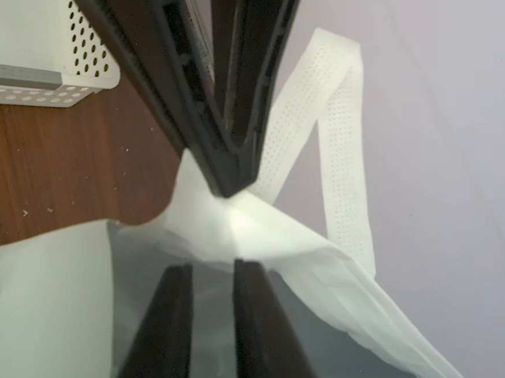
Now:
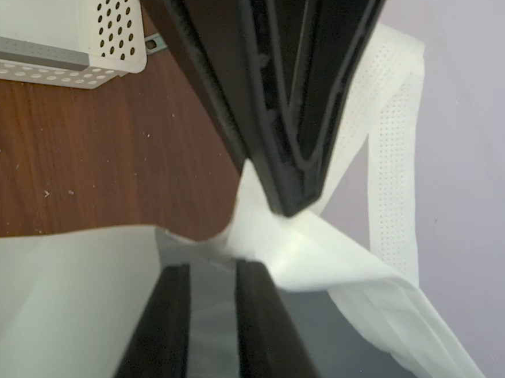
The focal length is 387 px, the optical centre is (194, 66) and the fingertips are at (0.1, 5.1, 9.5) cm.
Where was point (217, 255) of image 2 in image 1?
[162, 236]
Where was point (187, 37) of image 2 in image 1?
[121, 44]
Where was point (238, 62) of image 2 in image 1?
[164, 63]
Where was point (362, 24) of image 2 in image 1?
[278, 24]
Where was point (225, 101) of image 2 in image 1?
[160, 98]
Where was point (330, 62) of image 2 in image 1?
[255, 59]
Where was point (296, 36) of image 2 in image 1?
[229, 38]
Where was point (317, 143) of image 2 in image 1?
[249, 130]
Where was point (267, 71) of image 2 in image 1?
[189, 69]
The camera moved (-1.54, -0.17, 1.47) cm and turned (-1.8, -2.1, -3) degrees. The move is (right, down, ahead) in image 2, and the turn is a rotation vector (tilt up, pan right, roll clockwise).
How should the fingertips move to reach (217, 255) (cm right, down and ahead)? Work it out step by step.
Match in image 1: (162, 236)
Lens distortion: small
With the camera's turn undone = (162, 236) rotated by (1.8, 2.1, 3) degrees = (168, 220)
Parallax in x = 168 - 217 = -49 px
Pixels from centre = 168 - 194 = -26 px
Depth = (focal length * move right - pixels from centre * move ahead) / parallax = (387 * (-1.54) - (-26) * 1.47) / (-49) = (-595.98 - (-38.22)) / (-49) = -557.76 / (-49) = 11.4 cm
Right of the camera: about 0.7 cm
Down from the camera: about 5.2 cm
From the fingertips = (right, down, depth) - fingertips = (0.7, 5.2, 11.4) - (0.1, 5.1, 9.5) = (0.6, 0.1, 1.9) cm
If I closed now, would that point be between the fingertips? no
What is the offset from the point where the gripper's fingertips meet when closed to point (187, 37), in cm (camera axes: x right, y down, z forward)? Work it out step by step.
Match in image 1: (121, 44)
Lens distortion: small
With the camera's turn undone = (121, 44) rotated by (1.8, 2.1, 3) degrees = (137, 29)
Parallax in x = 137 - 187 = -50 px
Pixels from centre = 137 - 194 = -57 px
Depth = (focal length * move right - pixels from centre * move ahead) / parallax = (387 * (-1.54) - (-57) * 1.47) / (-50) = (-595.98 - (-83.79)) / (-50) = -512.19 / (-50) = 10.2 cm
Right of the camera = (x - centre x) * depth / focal length = (187 - 194) * 10.2 / 387 = -0.2 cm
Down from the camera = (y - centre y) * depth / focal length = (37 - 66) * 10.2 / 387 = -0.8 cm
From the fingertips = (right, down, depth) - fingertips = (-0.2, -0.8, 10.2) - (0.1, 5.1, 9.5) = (-0.3, -5.9, 0.7) cm
If I closed now, would that point be between the fingertips? no
